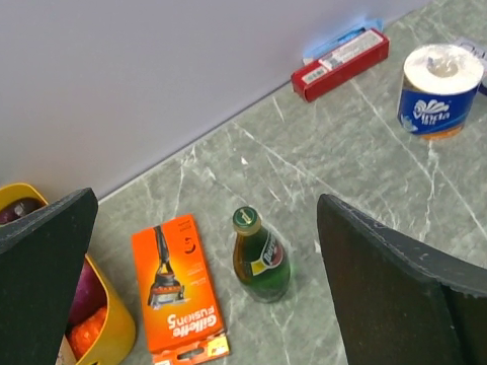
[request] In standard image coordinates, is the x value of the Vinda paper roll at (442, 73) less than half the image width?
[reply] no
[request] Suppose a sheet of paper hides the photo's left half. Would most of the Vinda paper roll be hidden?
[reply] no
